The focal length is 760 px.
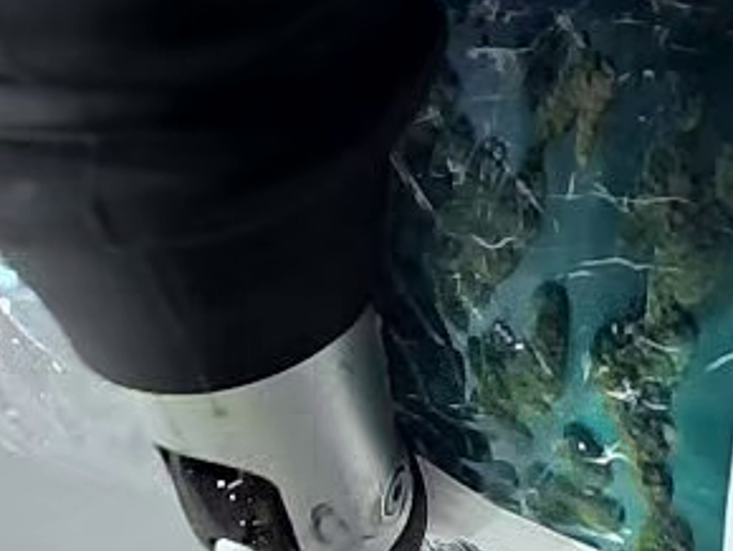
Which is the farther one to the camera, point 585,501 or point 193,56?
point 585,501

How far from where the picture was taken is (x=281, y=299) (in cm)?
6.7

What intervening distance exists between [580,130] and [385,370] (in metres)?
0.035

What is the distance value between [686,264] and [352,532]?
4.9 centimetres

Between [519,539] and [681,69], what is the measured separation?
0.188 ft

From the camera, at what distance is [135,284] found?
0.063 m

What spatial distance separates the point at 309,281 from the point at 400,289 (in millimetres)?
20

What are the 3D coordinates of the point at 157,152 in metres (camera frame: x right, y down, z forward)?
(-0.014, -0.009, 0.055)

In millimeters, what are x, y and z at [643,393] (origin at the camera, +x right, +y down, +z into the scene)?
(27, 12, 73)

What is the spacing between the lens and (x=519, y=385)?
0.081 meters

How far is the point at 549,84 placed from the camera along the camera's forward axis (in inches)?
2.96

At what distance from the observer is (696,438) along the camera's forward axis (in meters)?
0.072

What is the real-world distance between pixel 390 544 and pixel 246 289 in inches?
1.84

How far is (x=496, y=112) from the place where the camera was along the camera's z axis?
0.078 meters

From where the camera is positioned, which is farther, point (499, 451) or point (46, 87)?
point (499, 451)

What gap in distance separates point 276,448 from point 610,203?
0.040 metres

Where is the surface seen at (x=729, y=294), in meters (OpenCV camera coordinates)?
(0.034, 0.002, 0.067)

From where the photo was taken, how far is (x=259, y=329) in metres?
0.068

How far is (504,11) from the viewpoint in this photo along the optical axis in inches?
3.16

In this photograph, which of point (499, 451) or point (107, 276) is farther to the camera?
point (499, 451)

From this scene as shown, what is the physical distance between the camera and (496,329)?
81mm
